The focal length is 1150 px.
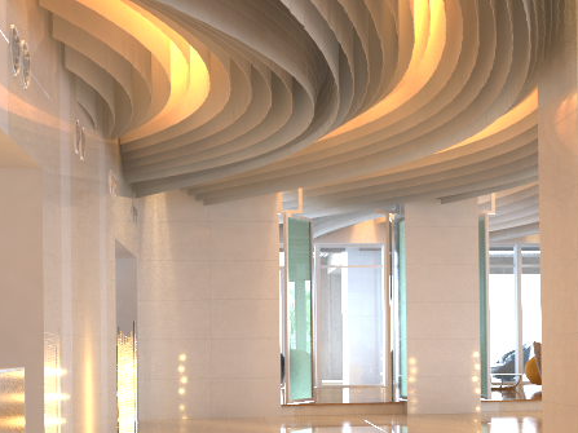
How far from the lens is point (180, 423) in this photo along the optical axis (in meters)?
17.7

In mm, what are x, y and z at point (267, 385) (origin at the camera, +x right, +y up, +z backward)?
(-369, -2809, -18962)

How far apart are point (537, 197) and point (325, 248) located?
737 centimetres

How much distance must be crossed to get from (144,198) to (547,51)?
1023 cm

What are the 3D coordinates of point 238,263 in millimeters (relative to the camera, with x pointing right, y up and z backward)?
(-829, -779, -19169)

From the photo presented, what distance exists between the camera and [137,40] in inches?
448

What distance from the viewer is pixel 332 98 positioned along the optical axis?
39.1ft

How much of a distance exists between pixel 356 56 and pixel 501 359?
51.6 feet

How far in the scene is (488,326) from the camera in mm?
19273

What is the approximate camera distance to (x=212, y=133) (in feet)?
46.6

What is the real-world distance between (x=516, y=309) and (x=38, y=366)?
19.0m

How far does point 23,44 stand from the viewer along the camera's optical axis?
871 centimetres

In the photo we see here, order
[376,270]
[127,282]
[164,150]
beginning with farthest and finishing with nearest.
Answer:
1. [376,270]
2. [127,282]
3. [164,150]

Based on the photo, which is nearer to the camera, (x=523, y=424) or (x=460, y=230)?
(x=523, y=424)

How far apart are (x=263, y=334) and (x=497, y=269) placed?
9.50m

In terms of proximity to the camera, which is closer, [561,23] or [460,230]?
[561,23]

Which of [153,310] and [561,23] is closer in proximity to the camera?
[561,23]

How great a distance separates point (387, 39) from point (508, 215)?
11.0 m

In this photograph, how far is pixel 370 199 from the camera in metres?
19.4

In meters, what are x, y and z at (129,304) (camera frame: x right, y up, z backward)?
(-2.51, -1.41, -18.42)

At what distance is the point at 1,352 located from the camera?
9146 millimetres

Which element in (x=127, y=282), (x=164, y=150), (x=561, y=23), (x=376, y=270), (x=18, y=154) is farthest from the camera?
(x=376, y=270)

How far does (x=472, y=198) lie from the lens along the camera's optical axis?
19205 millimetres
